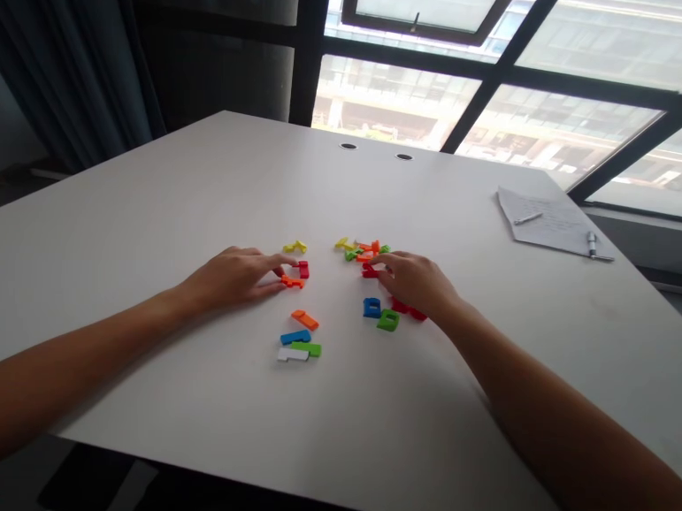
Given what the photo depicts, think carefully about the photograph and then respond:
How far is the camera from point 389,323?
0.393 meters

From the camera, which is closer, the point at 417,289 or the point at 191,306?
the point at 191,306

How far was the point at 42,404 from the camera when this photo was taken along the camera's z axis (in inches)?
8.41

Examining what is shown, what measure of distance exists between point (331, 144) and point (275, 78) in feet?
2.088

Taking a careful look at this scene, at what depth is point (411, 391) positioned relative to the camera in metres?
0.323

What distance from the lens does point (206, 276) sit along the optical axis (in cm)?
32.0

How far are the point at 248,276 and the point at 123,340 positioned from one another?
0.505 ft

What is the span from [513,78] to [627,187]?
47.49 inches

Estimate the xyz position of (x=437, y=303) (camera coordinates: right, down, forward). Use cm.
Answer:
(11.3, 7.8, 34.0)

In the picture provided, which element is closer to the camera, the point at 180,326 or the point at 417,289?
the point at 180,326

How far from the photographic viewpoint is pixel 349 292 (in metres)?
0.436

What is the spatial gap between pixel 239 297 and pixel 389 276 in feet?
0.715

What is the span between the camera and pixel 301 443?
256mm

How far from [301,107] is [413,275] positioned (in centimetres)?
156.0

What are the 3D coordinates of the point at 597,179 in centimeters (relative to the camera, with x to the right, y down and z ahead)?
(137.9, -54.1, 169.7)

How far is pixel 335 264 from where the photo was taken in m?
0.485

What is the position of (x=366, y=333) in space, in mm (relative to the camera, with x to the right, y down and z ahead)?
(33, 144, 377)

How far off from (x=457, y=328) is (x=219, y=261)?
30.7 centimetres

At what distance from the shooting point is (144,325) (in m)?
0.266

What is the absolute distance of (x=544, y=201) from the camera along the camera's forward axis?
34.69 inches
